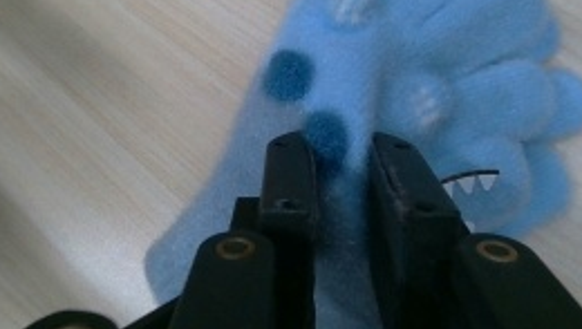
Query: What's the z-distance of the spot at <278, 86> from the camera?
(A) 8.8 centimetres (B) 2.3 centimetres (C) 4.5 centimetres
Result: A
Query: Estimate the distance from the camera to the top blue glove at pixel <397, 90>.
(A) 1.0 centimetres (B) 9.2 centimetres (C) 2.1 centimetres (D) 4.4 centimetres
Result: B
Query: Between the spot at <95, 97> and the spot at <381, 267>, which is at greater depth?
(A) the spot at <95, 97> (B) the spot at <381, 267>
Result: A
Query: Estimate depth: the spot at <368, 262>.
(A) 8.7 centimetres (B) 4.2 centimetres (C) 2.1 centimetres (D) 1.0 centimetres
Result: A
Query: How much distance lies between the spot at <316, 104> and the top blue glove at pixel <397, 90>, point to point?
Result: 1.7 centimetres
